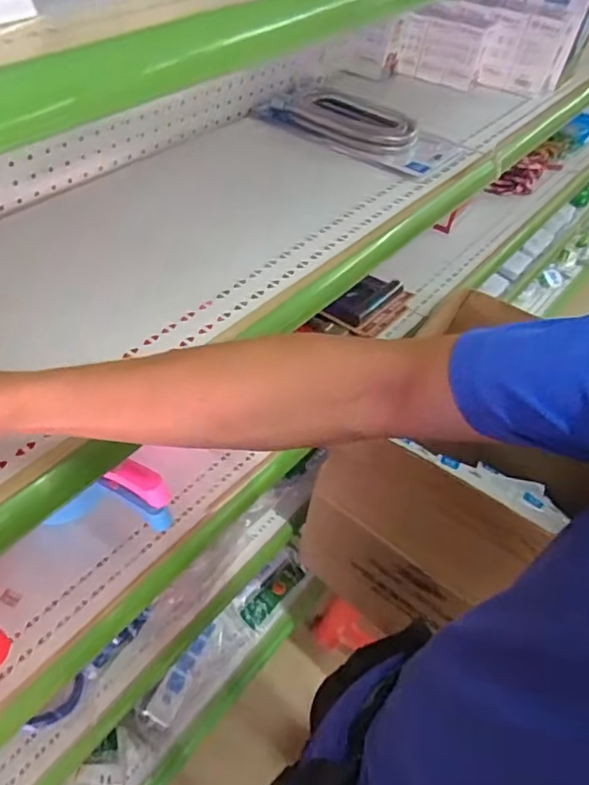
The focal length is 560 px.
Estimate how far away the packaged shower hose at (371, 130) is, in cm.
83.9
